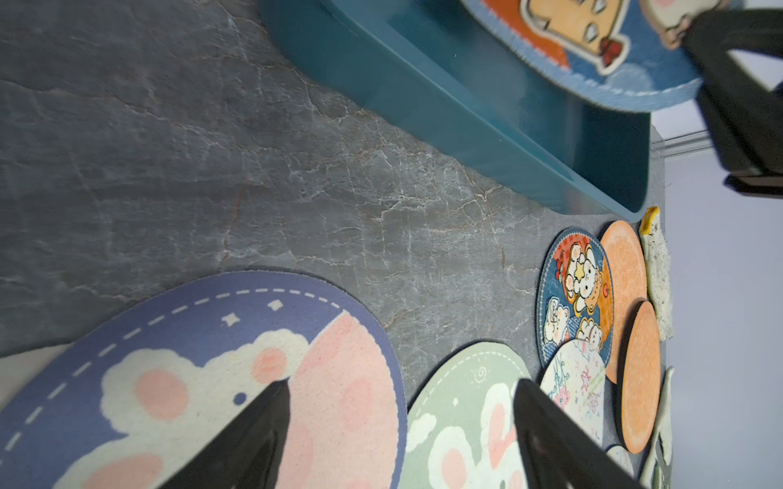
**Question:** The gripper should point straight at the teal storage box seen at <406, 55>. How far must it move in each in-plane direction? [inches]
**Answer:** 0.2 inches to the right and 3.9 inches up.

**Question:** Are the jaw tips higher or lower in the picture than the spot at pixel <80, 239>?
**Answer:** The jaw tips are lower in the picture.

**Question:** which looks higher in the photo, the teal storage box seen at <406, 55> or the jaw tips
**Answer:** The teal storage box seen at <406, 55> is higher in the photo.

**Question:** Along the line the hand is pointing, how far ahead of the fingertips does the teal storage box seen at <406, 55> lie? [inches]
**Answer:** Something like 2.2 inches.

